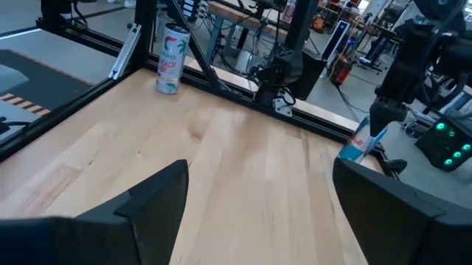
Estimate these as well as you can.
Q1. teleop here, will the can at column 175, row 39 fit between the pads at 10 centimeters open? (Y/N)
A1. Y

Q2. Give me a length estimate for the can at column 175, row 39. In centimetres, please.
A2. 15.3 centimeters

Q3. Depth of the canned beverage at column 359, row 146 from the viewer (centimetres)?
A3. 54.3 centimeters

